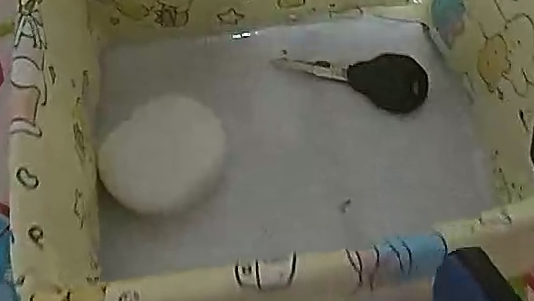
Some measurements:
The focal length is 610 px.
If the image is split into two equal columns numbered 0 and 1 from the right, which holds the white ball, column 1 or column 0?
column 1
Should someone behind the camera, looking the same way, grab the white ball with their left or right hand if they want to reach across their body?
right
